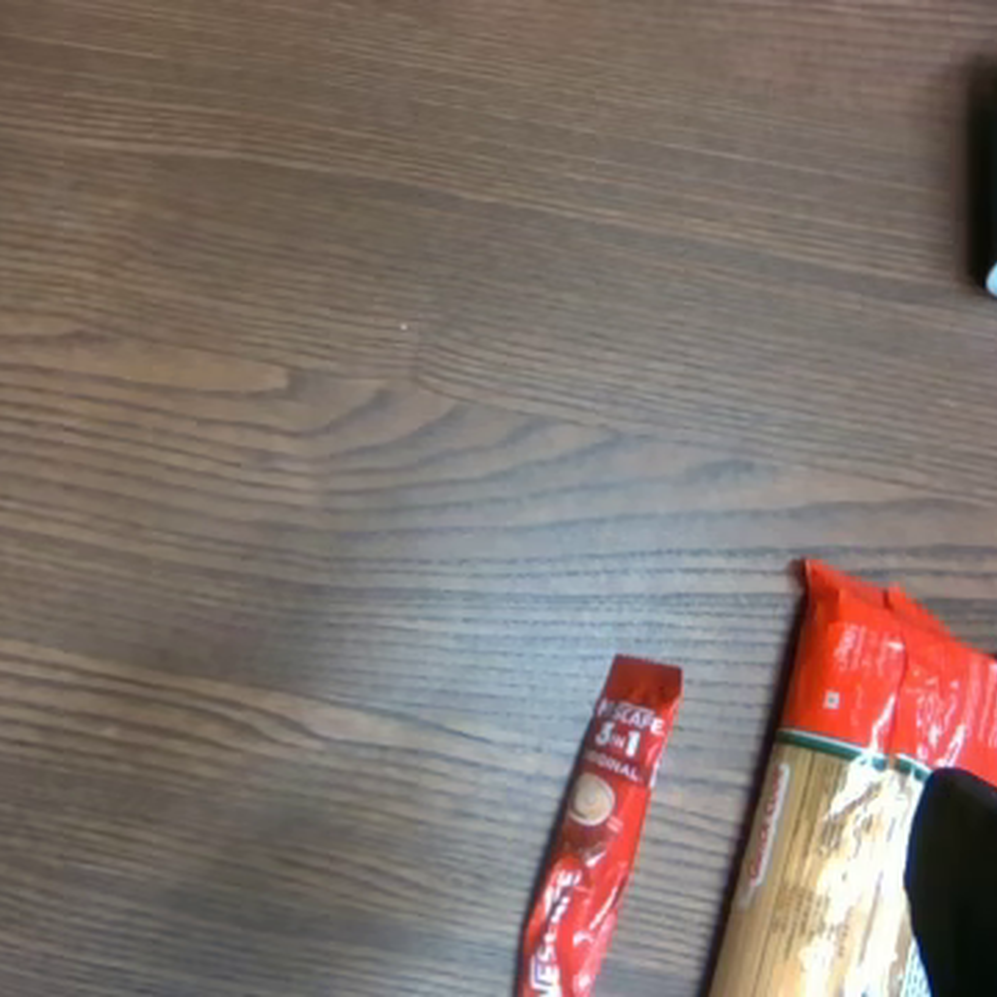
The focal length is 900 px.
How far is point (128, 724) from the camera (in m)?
0.322
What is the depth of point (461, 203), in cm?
37.5
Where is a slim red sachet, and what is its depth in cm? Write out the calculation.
Pixel: (569, 929)
Opposite edges: (561, 820), (638, 844)
Span in the image = √((638 - 561)² + (844 - 820)²) = 81 px
Actual span ≈ 2.7 cm
Depth = focal length × actual span / span in the image = 900 × 2.7 / 81 = 30.0 cm
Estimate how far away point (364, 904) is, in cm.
31.3
